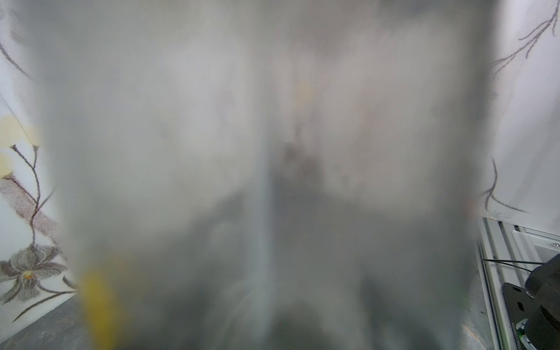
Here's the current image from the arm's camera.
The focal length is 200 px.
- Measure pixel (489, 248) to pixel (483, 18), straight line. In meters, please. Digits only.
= 0.484
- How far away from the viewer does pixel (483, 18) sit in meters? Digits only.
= 0.422
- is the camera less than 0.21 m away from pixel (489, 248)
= no
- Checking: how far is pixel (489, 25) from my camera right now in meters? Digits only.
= 0.421
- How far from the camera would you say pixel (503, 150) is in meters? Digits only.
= 0.475
